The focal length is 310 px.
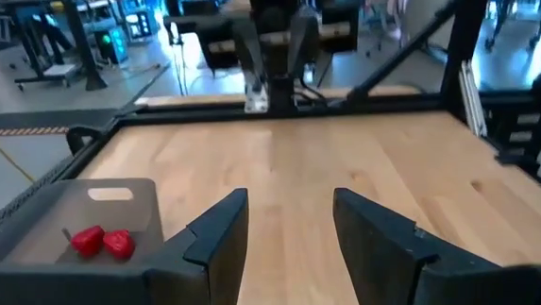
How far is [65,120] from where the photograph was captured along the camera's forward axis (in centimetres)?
280.2

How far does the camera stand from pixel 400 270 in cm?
6.2

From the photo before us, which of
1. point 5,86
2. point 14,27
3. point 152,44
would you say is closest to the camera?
point 14,27

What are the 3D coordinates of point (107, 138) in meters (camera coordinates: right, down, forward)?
(-0.334, -0.029, 0.615)

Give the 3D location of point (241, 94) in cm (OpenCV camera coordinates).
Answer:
(-7.6, -14.8, 79.2)

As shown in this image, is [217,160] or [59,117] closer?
[217,160]

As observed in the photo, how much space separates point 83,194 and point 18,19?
435.0 centimetres

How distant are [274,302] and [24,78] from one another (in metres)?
4.775

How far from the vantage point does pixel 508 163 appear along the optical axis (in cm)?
48.6

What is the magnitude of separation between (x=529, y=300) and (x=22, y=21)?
479.4 cm

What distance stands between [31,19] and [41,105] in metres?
1.242

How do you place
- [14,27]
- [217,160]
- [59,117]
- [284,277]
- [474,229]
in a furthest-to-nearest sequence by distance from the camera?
[14,27], [59,117], [217,160], [474,229], [284,277]

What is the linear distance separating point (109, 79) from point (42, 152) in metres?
1.757

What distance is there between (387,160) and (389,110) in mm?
199

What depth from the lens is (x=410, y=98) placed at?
2.262ft

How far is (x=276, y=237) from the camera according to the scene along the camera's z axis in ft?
1.246

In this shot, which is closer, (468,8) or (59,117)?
(468,8)

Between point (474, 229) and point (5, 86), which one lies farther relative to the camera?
point (5, 86)

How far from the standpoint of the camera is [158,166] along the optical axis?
531mm

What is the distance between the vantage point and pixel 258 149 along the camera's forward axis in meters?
0.567

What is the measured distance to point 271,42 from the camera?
37.8 cm

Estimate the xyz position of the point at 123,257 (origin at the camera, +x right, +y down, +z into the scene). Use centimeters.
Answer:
(-17.1, 12.2, 34.8)

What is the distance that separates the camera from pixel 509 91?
0.689 m
